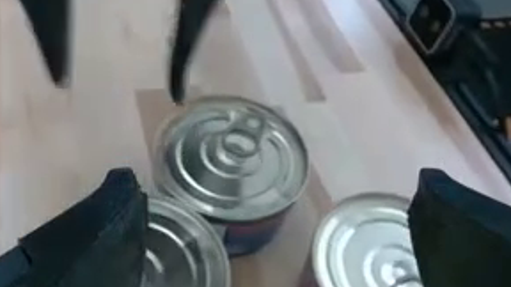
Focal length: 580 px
Q: narrower than 6 centimetres, the gold tin located at x=229, y=158? Write 1 for yes and 0 for no.
A: 0
Q: i need the depth for the gold tin located at x=229, y=158
Answer in cm.
A: 31.2 centimetres.
